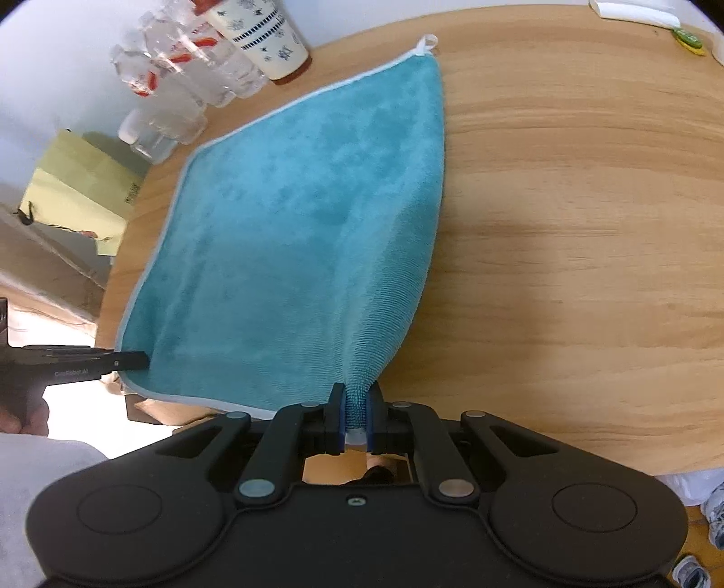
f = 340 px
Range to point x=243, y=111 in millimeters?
397 millimeters

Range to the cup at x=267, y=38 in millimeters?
300 millimeters

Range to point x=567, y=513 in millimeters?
43 millimeters

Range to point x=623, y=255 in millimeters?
162 millimeters

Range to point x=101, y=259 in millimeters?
731 millimeters

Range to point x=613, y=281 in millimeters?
162 millimeters

